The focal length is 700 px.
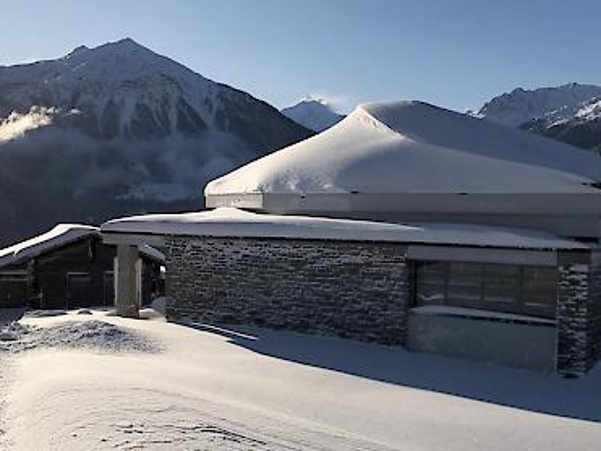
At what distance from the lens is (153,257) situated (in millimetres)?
27583

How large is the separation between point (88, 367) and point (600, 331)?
911 cm

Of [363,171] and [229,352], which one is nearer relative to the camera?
[229,352]

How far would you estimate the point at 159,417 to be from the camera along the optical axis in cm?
819

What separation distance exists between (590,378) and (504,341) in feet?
4.84

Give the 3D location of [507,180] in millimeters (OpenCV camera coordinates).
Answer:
(4114, -878, 14724)

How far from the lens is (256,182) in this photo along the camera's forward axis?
57.1ft

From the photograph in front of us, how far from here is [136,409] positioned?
8.45 m

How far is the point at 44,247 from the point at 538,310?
1834 centimetres

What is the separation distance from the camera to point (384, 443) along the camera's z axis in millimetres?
8349

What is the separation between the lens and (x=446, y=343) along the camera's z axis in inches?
531

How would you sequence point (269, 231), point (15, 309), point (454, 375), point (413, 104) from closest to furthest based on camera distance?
point (454, 375)
point (269, 231)
point (413, 104)
point (15, 309)

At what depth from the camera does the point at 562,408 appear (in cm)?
1078

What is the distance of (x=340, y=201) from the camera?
15.8 m

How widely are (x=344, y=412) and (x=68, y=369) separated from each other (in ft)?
14.7

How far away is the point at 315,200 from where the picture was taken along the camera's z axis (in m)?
16.2

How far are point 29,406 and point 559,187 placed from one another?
10442 millimetres

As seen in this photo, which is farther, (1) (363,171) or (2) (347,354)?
(1) (363,171)

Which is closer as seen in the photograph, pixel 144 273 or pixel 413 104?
pixel 413 104

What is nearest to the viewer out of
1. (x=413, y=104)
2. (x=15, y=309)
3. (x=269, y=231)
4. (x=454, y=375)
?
(x=454, y=375)

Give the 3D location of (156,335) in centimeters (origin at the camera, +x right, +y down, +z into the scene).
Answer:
(-300, 228, 1422)

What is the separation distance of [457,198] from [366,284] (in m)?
2.70

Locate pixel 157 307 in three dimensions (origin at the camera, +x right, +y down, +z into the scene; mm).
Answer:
(-3942, 2266, 18940)
